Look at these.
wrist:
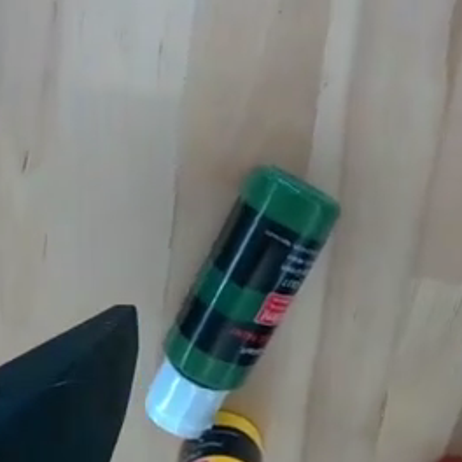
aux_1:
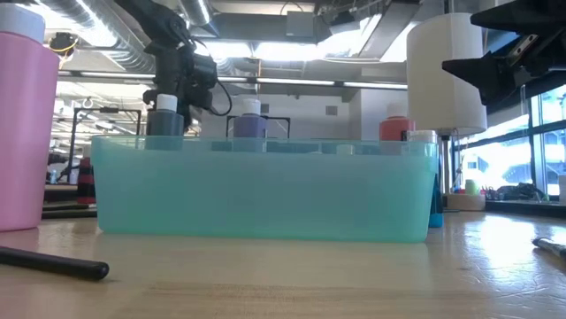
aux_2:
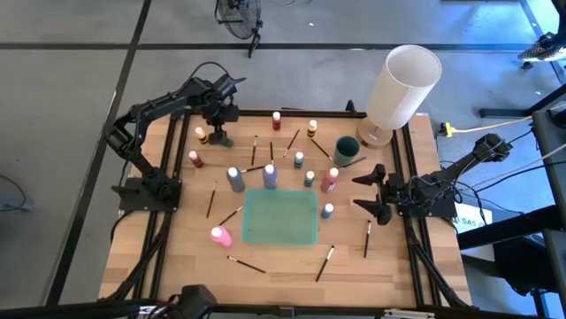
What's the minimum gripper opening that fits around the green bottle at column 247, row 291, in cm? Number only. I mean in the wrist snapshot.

3.2

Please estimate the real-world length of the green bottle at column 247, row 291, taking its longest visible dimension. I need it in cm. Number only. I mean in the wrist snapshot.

10.1

